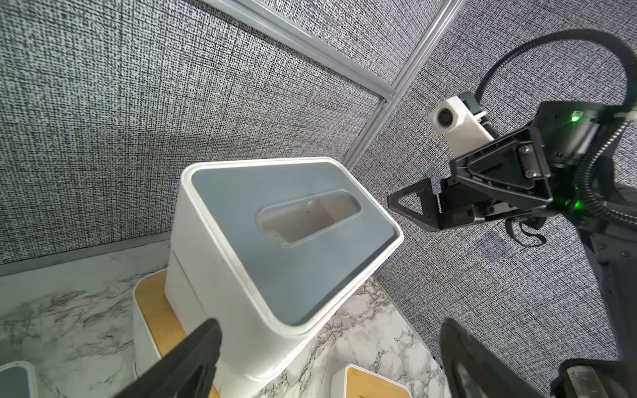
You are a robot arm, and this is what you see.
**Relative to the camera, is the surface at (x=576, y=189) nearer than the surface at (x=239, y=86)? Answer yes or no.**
Yes

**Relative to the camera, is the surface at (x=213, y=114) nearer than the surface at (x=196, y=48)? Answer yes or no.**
No

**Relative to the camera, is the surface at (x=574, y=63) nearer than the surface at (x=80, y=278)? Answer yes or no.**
No

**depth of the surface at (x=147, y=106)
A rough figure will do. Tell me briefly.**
Depth: 354mm.

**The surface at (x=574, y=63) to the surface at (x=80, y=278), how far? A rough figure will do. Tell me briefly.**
Straight line: 1052mm.

